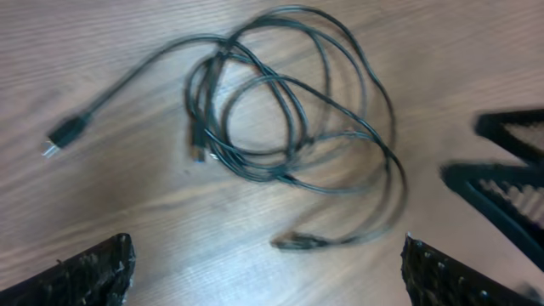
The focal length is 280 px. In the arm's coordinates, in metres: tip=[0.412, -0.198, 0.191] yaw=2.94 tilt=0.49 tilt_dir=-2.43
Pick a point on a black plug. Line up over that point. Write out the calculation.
Black plug: at (69, 130)
Spot straight below the gripper: (211, 172)
Error right in the picture ≈ -0.123 m
Error up in the picture ≈ 0.042 m
Picture right, in the arm's axes = (cos(yaw), sin(yaw)) = (cos(2.94), sin(2.94)) = (-0.980, 0.200)
Picture up, in the arm's axes = (-sin(yaw), cos(yaw)) = (-0.200, -0.980)
Move = error right × picture right + error up × picture up = -0.123 × (-0.980, 0.200) + 0.042 × (-0.200, -0.980) = (0.112, -0.066) m
Target = tip + move = (0.412, -0.198) + (0.112, -0.066) = (0.524, -0.264) m
Distance to move = √(0.112² + (-0.066)²) = 0.130 m
Lined up before moving (within 0.02 m)? 0.130 ≥ 0.02, so no
